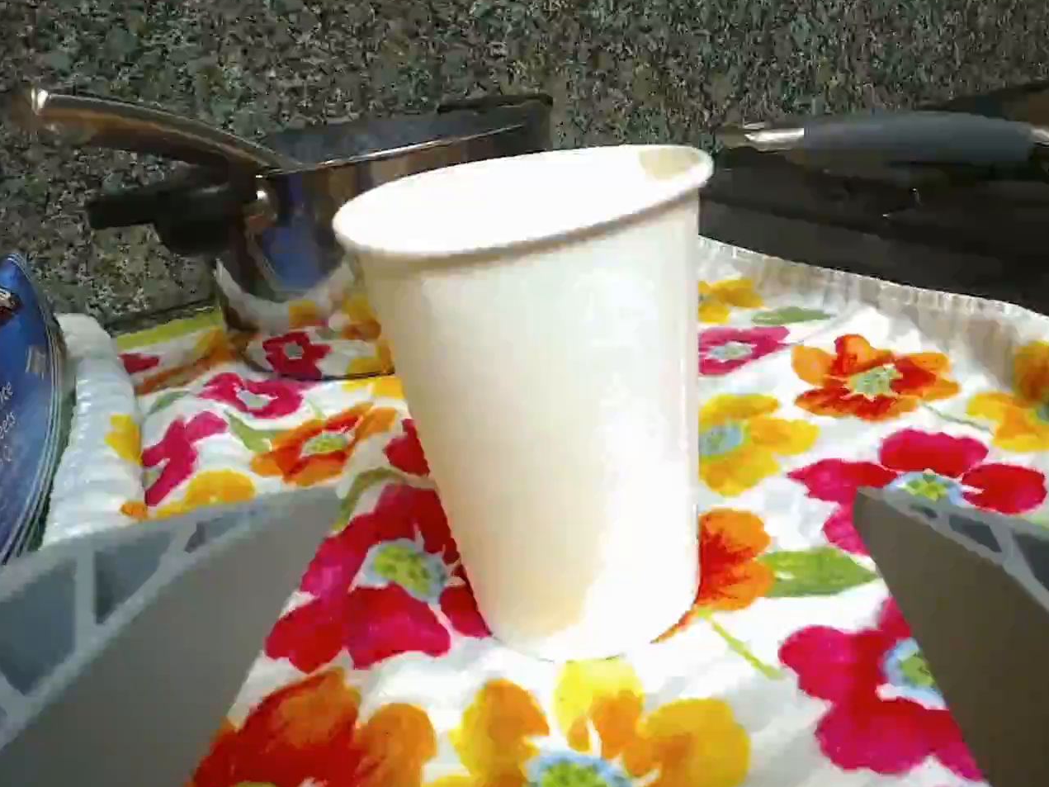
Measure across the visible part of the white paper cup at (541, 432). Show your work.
True size ~ 12.6 cm
Edge pixels: (519, 156), (560, 658)
Size in the image = sqrt((560 - 519)**2 + (658 - 156)**2) = 504 px
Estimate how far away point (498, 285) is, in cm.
14.2
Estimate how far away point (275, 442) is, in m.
0.321
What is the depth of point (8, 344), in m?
0.270
